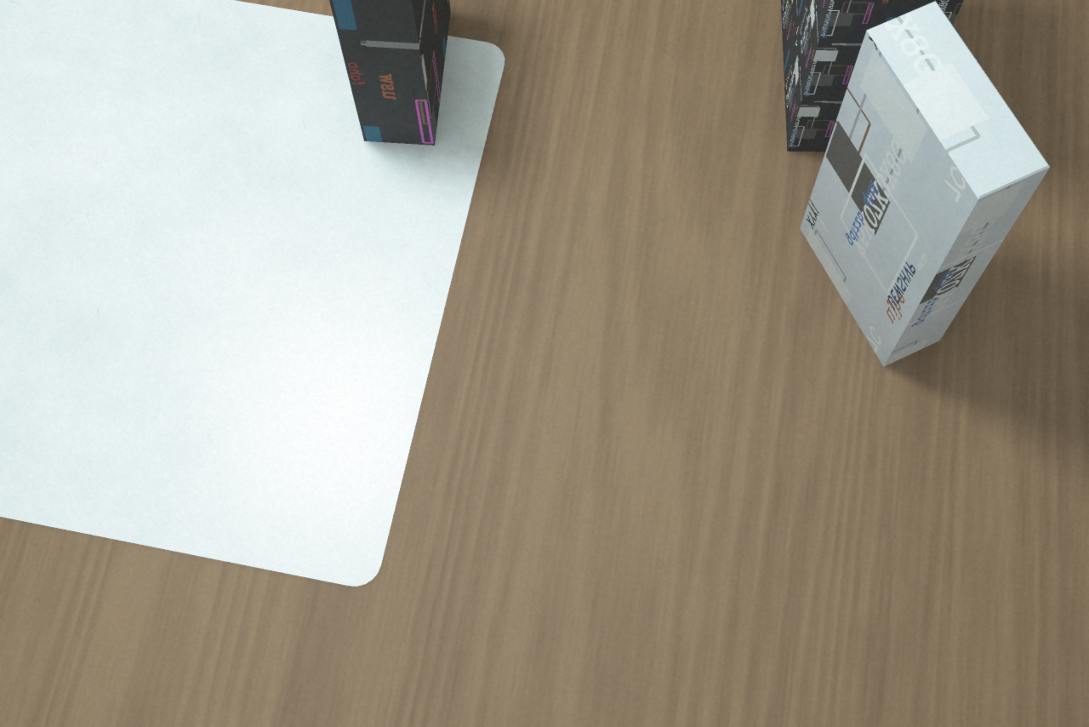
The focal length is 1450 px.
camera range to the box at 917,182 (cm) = 63.8
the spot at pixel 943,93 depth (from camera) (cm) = 61.0
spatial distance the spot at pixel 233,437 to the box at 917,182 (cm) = 36.6
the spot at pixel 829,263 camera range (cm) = 77.7
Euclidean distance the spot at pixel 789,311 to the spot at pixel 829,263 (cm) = 3.3
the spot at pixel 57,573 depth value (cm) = 73.1
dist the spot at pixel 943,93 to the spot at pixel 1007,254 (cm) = 20.7
